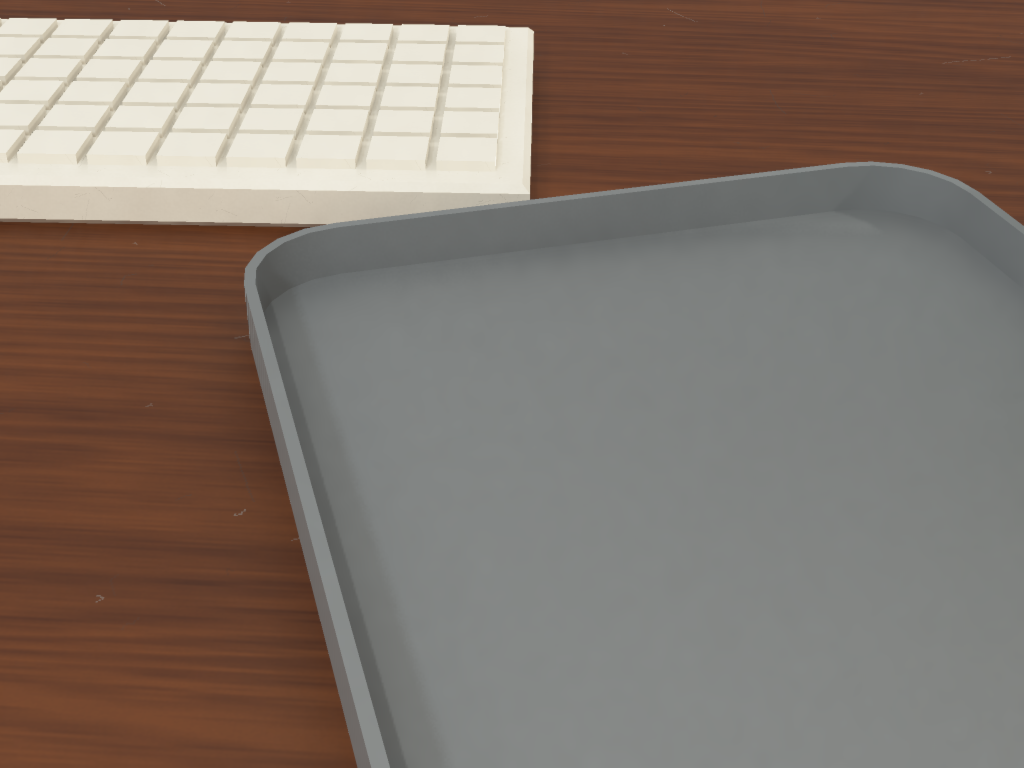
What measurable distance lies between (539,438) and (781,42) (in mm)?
272

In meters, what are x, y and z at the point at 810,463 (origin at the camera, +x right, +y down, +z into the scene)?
(0.061, 0.016, 0.286)

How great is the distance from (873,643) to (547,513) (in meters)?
0.066

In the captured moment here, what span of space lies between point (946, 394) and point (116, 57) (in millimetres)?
280

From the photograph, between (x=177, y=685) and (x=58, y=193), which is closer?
(x=177, y=685)

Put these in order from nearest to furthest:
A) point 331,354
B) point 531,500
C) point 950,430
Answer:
point 531,500
point 950,430
point 331,354

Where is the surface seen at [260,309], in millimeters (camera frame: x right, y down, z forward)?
(-56, -17, 311)

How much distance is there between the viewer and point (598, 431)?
0.295 m

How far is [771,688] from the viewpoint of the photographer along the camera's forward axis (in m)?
0.233

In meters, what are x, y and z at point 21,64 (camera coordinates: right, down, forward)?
(-0.155, -0.101, 0.440)

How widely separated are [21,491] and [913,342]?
0.201 metres

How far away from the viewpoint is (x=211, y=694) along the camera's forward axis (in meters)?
0.235

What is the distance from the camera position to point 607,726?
225mm

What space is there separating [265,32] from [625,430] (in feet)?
0.769

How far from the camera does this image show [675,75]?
0.480m

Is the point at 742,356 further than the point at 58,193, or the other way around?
the point at 58,193

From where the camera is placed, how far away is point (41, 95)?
0.414 metres

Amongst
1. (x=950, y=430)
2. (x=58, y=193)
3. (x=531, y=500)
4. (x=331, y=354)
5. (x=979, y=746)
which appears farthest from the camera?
(x=58, y=193)

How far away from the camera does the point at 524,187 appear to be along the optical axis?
372 millimetres

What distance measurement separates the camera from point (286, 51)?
44.7 cm

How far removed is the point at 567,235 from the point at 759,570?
0.438 feet

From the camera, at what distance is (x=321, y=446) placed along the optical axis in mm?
290
